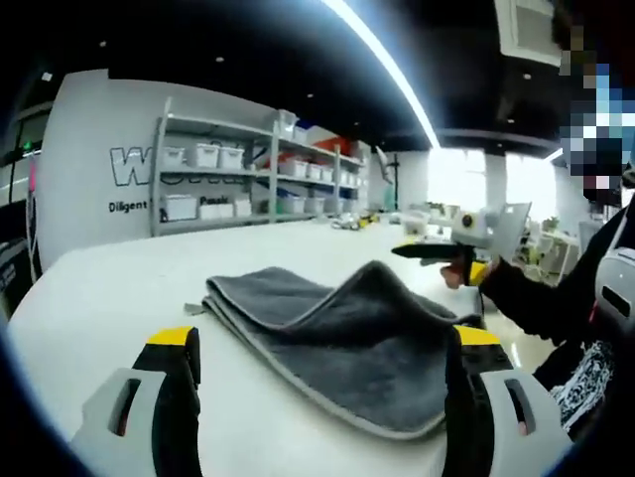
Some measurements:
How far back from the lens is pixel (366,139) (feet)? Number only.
16.8
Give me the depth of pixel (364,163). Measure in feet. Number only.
15.7
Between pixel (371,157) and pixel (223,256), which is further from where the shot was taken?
pixel (371,157)
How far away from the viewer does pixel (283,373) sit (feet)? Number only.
0.5
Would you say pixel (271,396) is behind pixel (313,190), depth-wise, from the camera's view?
Nope
